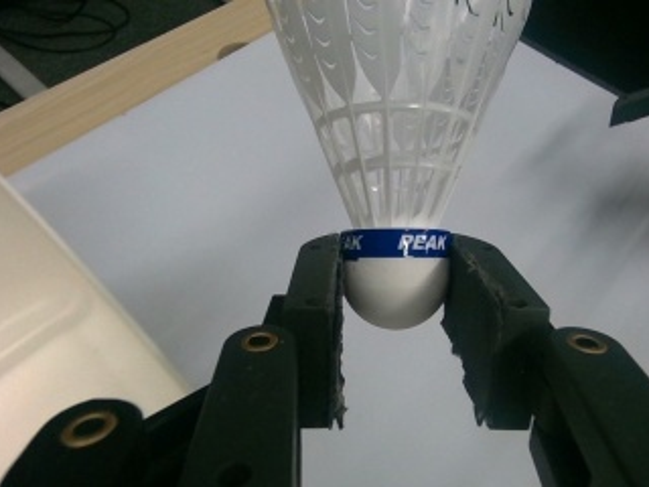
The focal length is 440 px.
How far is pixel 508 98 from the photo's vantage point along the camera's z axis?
0.462m

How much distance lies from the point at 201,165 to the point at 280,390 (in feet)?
1.202

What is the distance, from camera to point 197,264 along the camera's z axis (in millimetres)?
350

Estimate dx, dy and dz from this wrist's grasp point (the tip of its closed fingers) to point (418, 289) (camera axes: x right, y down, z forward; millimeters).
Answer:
(1, 2, -25)

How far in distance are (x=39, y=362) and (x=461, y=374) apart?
0.284 metres

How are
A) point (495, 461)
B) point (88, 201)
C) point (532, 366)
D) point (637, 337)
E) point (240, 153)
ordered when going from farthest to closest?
point (240, 153)
point (88, 201)
point (637, 337)
point (495, 461)
point (532, 366)

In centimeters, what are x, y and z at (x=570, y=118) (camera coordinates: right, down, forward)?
(26.4, -13.4, 45.1)

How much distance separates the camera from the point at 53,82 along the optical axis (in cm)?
144.2

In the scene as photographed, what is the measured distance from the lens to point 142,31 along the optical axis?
62.93 inches

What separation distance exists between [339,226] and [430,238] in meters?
0.288

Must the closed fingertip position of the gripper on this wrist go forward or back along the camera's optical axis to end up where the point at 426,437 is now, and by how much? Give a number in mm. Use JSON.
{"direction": "forward", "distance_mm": 178}

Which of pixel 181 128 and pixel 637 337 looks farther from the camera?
pixel 181 128

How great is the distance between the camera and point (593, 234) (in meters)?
0.378

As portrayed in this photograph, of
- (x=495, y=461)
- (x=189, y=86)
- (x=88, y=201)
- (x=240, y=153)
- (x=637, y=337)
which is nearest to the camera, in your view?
(x=495, y=461)

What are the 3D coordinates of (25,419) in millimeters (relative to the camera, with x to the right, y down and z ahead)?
(-181, 107, 280)

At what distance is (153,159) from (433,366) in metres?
0.296

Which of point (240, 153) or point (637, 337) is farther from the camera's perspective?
point (240, 153)

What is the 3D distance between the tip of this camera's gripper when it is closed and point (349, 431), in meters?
0.213

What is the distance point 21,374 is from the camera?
29.2 cm

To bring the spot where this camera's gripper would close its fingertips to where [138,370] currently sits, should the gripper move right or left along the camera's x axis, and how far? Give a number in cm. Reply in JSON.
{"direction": "left", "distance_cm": 13.8}

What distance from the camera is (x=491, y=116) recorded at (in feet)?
1.468

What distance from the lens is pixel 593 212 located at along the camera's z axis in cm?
39.0

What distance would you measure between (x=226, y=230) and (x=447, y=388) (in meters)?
0.211

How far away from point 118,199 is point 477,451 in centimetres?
33.6

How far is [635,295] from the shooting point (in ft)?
1.143

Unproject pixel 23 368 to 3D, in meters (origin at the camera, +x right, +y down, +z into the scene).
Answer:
(-0.191, 0.080, 0.294)
